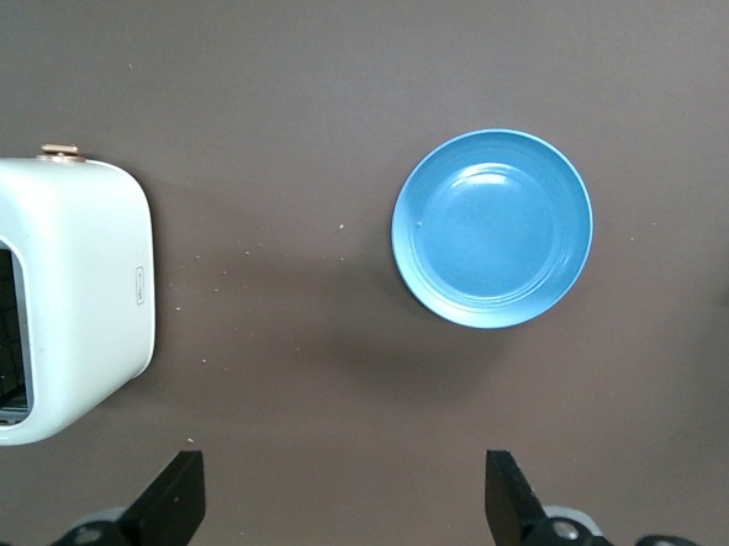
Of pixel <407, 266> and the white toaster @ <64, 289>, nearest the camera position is the white toaster @ <64, 289>.
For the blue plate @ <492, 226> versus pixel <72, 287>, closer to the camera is pixel <72, 287>.
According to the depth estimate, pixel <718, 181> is 0.475 meters from the camera.
